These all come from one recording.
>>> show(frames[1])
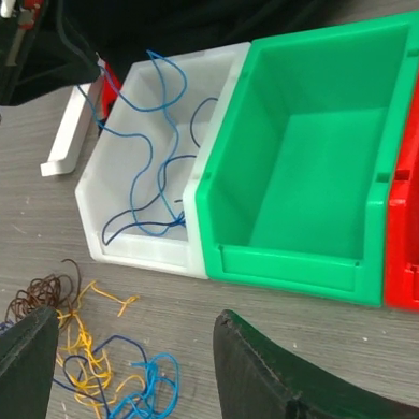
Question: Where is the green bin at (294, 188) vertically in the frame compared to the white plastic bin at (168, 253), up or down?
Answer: Up

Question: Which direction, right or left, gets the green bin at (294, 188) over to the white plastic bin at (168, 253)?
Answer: Left

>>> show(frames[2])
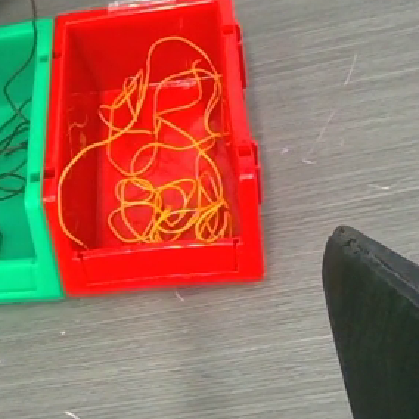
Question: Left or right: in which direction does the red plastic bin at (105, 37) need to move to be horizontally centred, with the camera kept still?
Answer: Right

